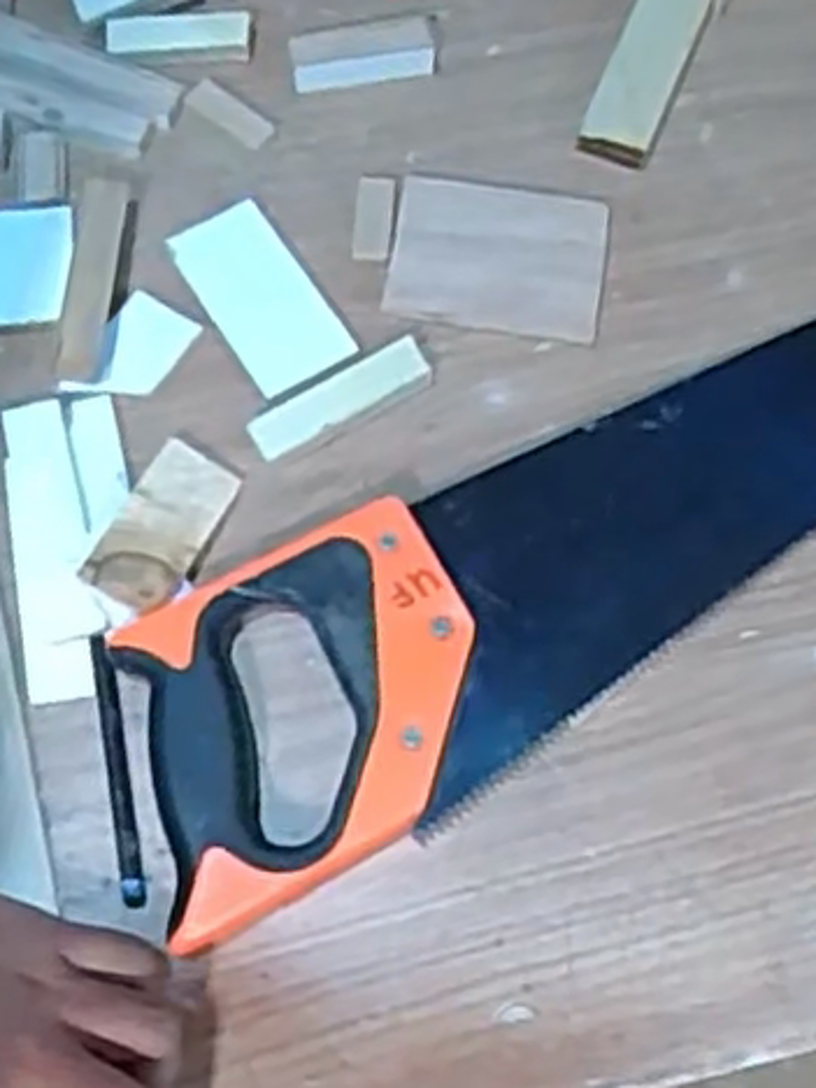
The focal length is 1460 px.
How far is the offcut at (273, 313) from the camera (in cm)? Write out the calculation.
Edge pixels: (207, 218), (320, 378)
Physical size ≈ 8.1 cm
Apparent size = sqrt((320 - 207)^2 + (378 - 218)^2) = 196 px
Distance = focal length * physical size / apparent size = 1460 * 8.1 / 196 = 60.3 cm
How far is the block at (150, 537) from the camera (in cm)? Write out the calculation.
Edge pixels: (214, 460), (114, 605)
Physical size ≈ 6.8 cm
Apparent size = sqrt((214 - 114)^2 + (605 - 460)^2) = 176 px
Distance = focal length * physical size / apparent size = 1460 * 6.8 / 176 = 56.4 cm
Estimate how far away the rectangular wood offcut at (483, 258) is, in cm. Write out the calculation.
Edge pixels: (391, 241), (606, 274)
Physical size ≈ 9.1 cm
Apparent size = sqrt((606 - 391)^2 + (274 - 241)^2) = 218 px
Distance = focal length * physical size / apparent size = 1460 * 9.1 / 218 = 60.9 cm
